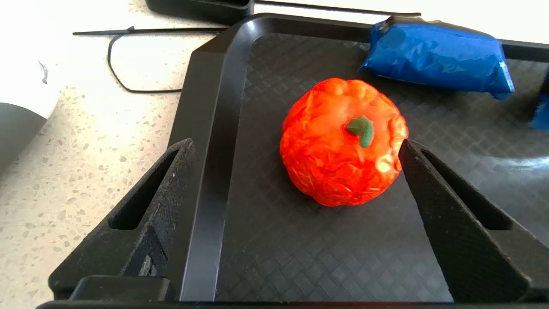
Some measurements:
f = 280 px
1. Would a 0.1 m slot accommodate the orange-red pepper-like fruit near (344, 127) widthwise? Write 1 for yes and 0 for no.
1
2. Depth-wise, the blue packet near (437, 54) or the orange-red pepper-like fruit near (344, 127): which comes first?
The orange-red pepper-like fruit.
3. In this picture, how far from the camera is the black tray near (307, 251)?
Approx. 18.0 cm.
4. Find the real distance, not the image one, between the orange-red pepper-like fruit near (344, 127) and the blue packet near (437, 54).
Approx. 12.0 cm.
